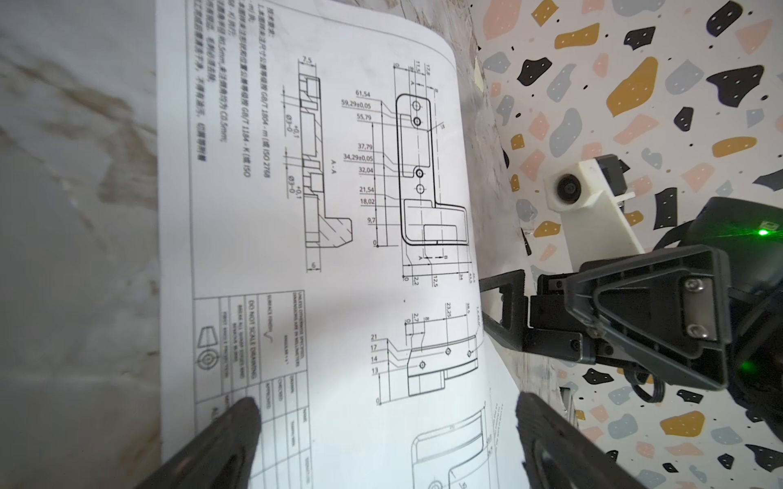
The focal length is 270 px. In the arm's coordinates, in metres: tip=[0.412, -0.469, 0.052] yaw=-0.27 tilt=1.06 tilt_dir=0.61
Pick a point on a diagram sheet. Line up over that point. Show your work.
Diagram sheet: pixel (322, 308)
Spot straight below the gripper: (327, 403)
Error right in the image ≈ -0.005 m
Error up in the image ≈ 0.035 m
Image right, in the arm's axes = (cos(yaw), sin(yaw)) = (cos(-0.27), sin(-0.27)) = (0.964, -0.267)
Image up, in the arm's axes = (-sin(yaw), cos(yaw)) = (0.267, 0.964)
Move = error right × image right + error up × image up = -0.005 × (0.964, -0.267) + 0.035 × (0.267, 0.964) = (0.005, 0.035) m
New position = tip + move = (0.412, -0.469) + (0.005, 0.035) = (0.417, -0.434) m
Length of the move = √(0.005² + 0.035²) = 0.035 m
Already lined up (within 0.02 m)? 0.035 ≥ 0.02, so no
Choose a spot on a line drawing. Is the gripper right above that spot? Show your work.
Line drawing: pixel (439, 355)
Spot straight below the gripper: (327, 403)
Error right in the image ≈ 0.062 m
Error up in the image ≈ 0.014 m
Image right, in the arm's axes = (cos(yaw), sin(yaw)) = (cos(-0.27), sin(-0.27)) = (0.964, -0.267)
Image up, in the arm's axes = (-sin(yaw), cos(yaw)) = (0.267, 0.964)
Move = error right × image right + error up × image up = 0.062 × (0.964, -0.267) + 0.014 × (0.267, 0.964) = (0.064, -0.003) m
New position = tip + move = (0.412, -0.469) + (0.064, -0.003) = (0.476, -0.472) m
Length of the move = √(0.064² + (-0.003)²) = 0.064 m
Lined up (within 0.02 m)? 0.064 ≥ 0.02, so no
